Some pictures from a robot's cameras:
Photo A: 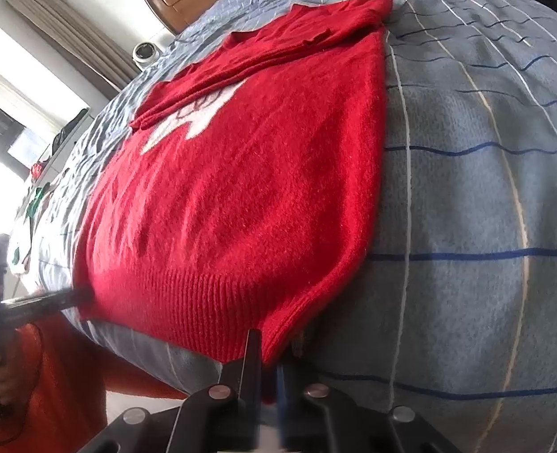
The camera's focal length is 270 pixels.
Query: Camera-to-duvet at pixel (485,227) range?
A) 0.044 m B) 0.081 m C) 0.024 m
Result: B
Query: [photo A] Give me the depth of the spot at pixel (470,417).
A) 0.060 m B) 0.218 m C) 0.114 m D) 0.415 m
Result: A
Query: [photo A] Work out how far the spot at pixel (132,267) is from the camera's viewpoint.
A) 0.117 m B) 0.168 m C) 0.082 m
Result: B
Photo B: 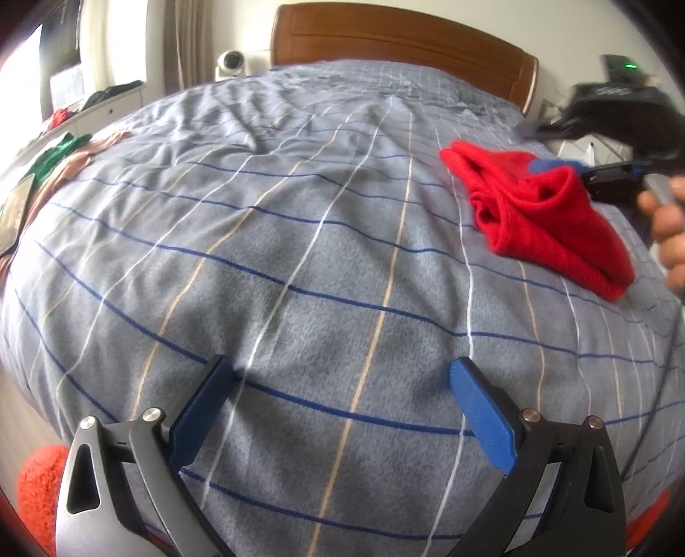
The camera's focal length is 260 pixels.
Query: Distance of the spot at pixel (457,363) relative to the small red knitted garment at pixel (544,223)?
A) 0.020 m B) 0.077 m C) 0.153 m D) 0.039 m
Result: C
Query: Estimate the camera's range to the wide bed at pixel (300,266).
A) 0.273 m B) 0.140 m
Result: B
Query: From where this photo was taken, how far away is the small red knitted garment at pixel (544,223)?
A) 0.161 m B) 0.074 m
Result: A
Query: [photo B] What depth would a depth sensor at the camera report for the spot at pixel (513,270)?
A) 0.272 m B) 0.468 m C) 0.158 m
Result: C
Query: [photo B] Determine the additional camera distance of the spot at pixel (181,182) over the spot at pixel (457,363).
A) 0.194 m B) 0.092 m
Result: B
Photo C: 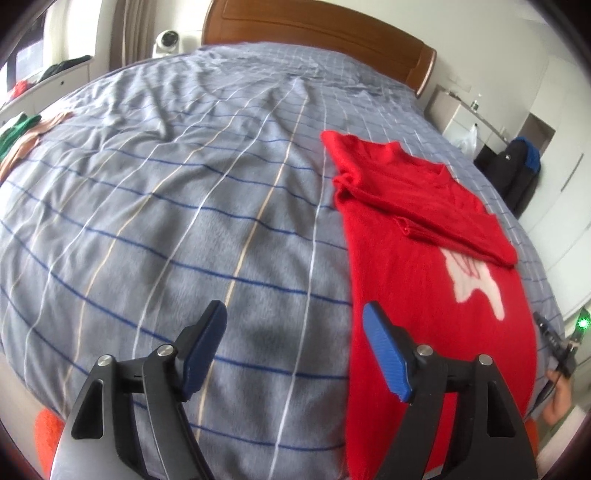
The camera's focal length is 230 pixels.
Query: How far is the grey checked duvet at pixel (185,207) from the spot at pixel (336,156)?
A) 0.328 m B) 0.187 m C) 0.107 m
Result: B
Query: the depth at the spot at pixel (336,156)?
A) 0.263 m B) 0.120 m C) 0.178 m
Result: A
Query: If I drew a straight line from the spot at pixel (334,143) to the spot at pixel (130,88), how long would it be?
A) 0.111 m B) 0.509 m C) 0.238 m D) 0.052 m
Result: B
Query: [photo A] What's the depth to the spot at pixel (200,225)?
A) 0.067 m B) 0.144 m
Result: B
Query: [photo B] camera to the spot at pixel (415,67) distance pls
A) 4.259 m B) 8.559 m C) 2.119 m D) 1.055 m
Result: D
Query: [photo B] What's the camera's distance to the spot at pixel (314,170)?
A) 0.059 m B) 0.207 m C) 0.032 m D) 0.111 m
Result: B
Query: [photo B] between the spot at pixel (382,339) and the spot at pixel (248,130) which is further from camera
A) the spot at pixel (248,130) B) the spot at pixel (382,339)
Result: A
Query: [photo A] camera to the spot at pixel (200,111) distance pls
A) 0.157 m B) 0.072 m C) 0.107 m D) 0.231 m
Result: D
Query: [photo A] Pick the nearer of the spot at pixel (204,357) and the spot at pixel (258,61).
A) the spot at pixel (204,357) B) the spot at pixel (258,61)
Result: A
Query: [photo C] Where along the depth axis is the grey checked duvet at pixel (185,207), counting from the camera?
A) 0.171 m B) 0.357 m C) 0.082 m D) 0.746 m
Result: A
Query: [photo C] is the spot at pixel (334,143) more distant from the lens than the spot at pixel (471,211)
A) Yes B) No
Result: B
